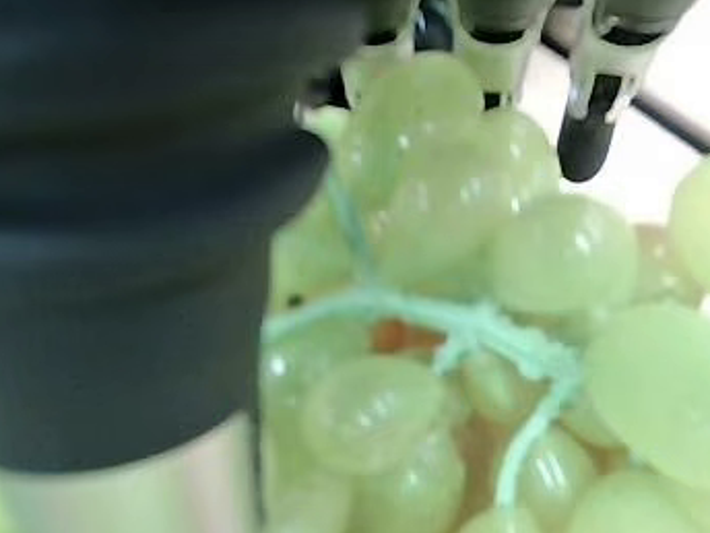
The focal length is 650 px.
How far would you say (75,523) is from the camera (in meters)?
0.06

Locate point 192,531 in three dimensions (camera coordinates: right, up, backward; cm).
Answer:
(-1.6, -2.7, -6.5)

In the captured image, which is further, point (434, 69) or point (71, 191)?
point (434, 69)

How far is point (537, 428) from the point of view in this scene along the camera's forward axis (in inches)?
4.41

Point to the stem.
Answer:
(448, 321)

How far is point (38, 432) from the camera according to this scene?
0.06m

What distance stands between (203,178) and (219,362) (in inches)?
0.69

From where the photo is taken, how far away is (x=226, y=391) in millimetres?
63

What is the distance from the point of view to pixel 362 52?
12.5 cm

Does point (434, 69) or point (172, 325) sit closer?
point (172, 325)

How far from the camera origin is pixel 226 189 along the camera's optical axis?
53mm

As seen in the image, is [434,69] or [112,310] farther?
[434,69]

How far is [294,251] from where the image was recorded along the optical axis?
0.416 ft

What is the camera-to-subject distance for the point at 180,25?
0.05m

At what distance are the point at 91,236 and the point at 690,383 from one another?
78 mm

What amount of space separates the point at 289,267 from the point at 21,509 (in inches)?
2.77

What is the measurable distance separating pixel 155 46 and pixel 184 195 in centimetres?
1.0

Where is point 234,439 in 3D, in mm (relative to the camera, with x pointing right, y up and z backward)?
(-12, -18, -66)
